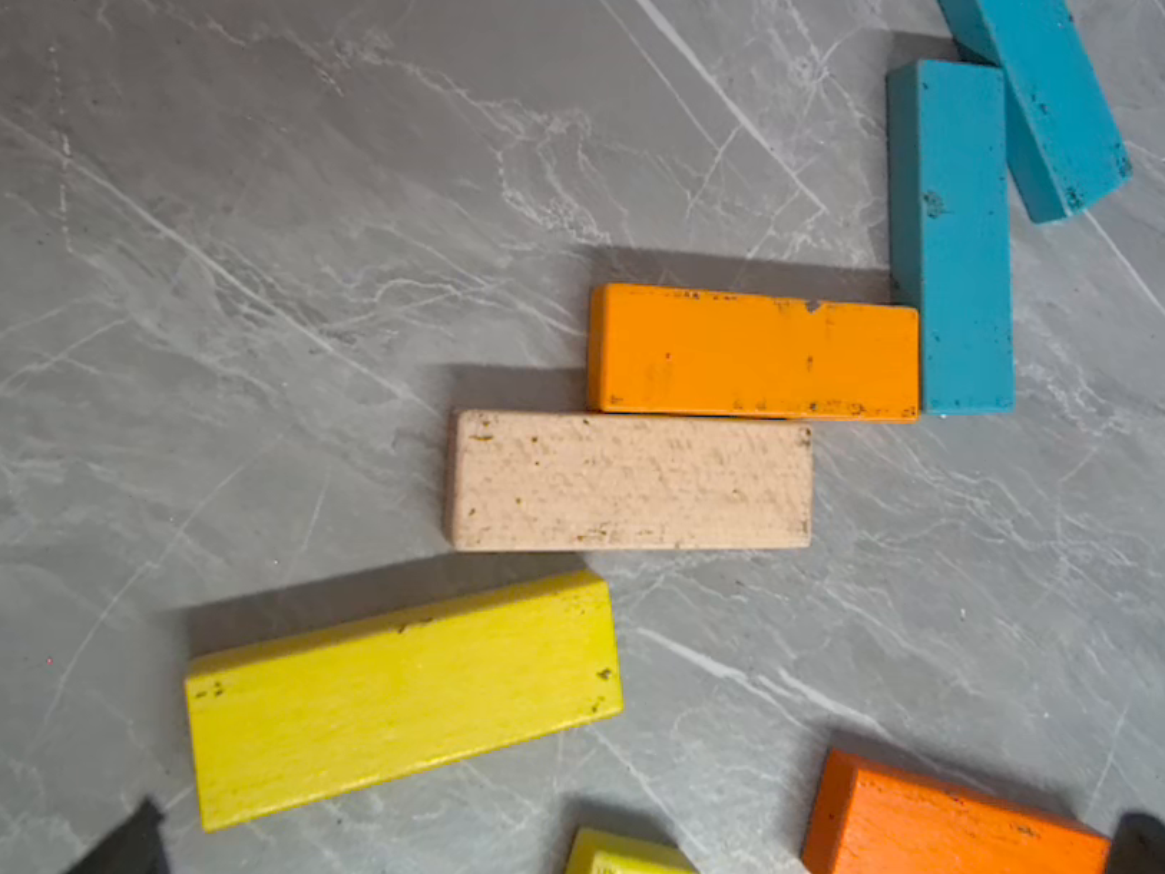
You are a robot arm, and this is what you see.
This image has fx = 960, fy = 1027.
Taking its longest dimension, the yellow block at [325, 714] measures about 0.087 m.
The z-distance from the camera to the yellow block at [325, 714] is 0.196 m.
A straight line from the yellow block at [325, 714] to the orange block at [919, 846] would be 0.150 m long.
